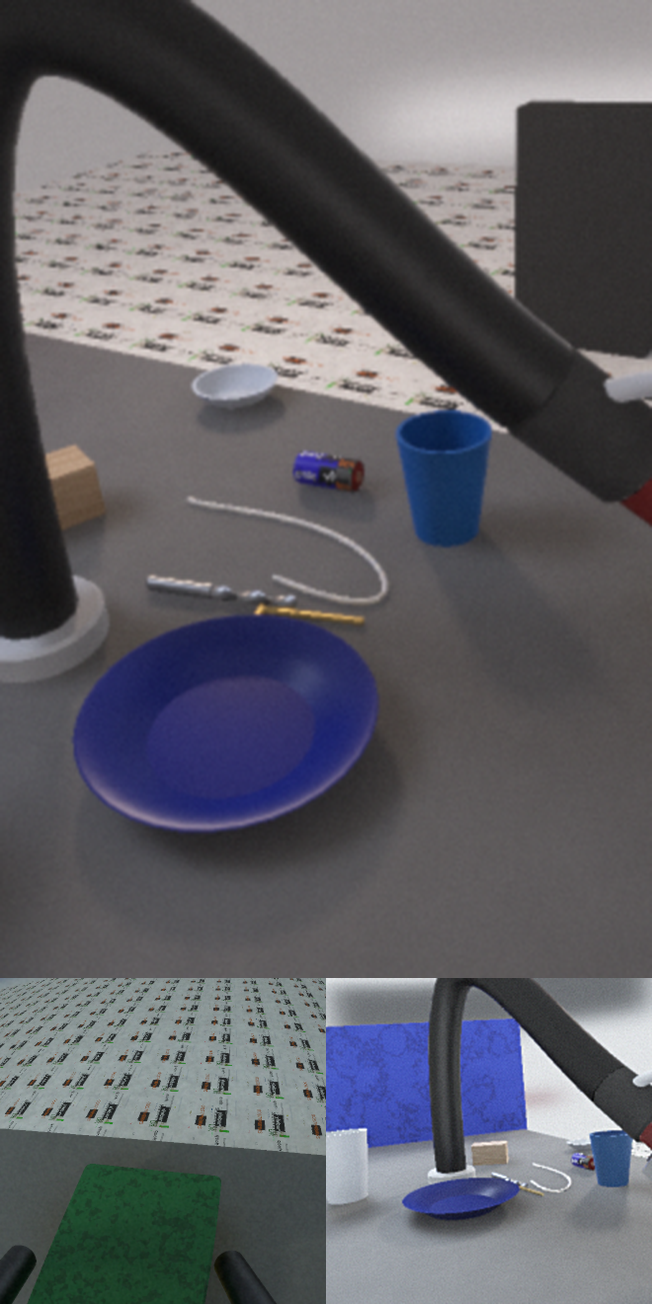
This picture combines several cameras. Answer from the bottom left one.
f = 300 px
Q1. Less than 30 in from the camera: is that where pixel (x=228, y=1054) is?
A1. No.

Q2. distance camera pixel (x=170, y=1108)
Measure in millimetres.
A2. 1488 mm.

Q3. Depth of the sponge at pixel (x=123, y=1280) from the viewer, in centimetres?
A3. 11 cm.

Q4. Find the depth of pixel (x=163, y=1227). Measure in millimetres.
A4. 122 mm.

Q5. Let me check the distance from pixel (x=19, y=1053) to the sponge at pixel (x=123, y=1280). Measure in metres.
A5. 2.47 m.

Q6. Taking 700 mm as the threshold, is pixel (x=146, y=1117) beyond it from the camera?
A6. Yes.

